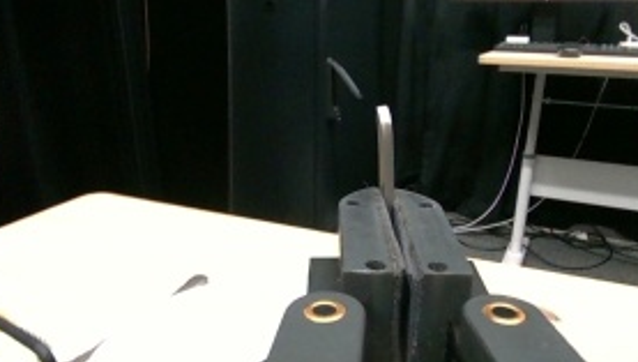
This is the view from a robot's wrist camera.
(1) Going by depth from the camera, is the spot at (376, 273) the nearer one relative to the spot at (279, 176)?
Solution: yes
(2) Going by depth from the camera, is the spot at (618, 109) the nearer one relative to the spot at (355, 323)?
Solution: no
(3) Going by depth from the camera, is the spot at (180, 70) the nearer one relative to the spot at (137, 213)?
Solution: no
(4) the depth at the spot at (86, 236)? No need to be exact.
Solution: 21 inches
